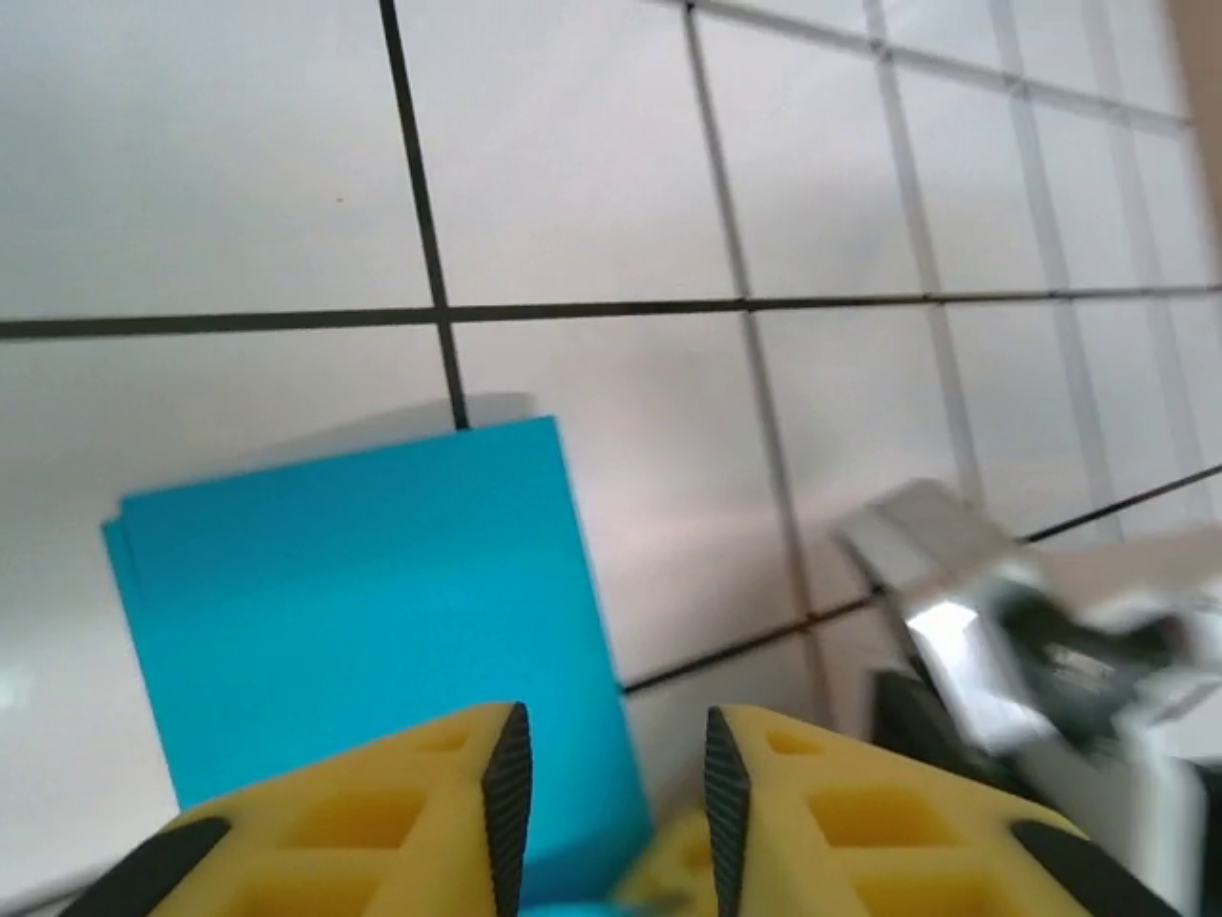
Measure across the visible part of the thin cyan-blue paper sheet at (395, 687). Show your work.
True size ≈ 9.8 cm
Edge pixels: (163, 743), (605, 637)
Size in pixels = √((605 − 163)² + (743 − 637)²) = 455 px
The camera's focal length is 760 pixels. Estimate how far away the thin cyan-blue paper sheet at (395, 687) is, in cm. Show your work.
Distance from the camera = focal length × true size / size in pixels = 760 × 9.8 / 455 = 16.4 cm
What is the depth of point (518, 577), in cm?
18.2
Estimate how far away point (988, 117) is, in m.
0.33
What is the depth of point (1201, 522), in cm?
39.3
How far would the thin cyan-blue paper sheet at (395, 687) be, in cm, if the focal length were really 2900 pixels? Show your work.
Distance from the camera = focal length × true size / size in pixels = 2900 × 9.8 / 455 = 62.5 cm
